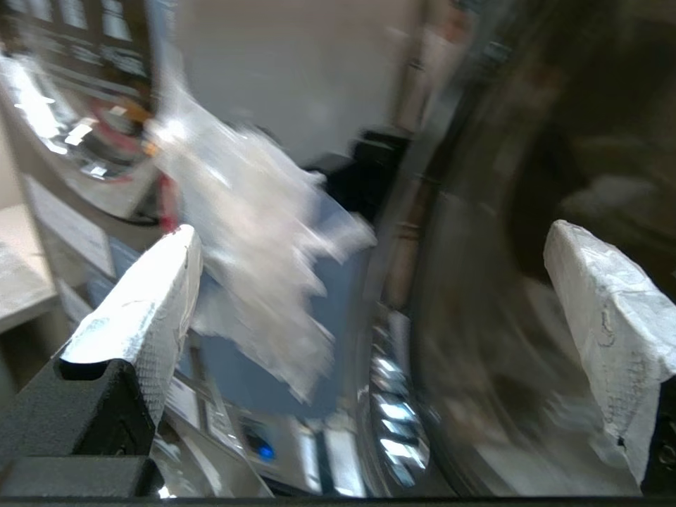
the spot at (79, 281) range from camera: 89.1 cm
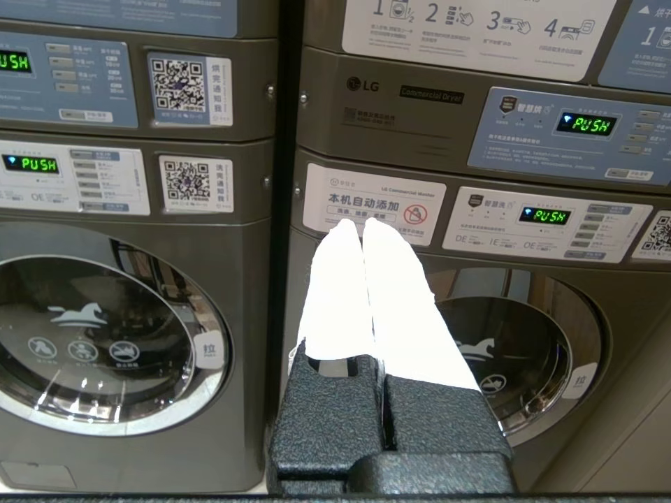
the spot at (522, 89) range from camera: 54.4 cm
